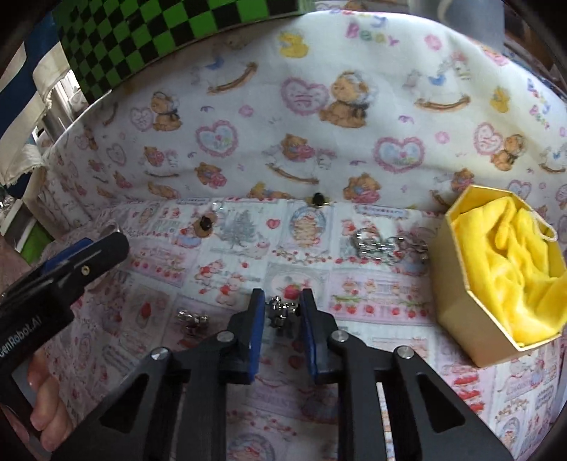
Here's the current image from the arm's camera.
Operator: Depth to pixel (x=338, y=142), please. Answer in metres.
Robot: about 0.129 m
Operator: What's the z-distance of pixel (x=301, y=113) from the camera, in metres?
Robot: about 0.118 m
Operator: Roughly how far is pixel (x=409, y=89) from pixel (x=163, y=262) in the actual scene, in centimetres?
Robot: about 21.3 cm
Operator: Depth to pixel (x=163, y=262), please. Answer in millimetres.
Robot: about 160 mm
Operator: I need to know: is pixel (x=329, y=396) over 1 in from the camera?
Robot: yes
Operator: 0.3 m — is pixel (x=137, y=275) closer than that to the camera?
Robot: yes
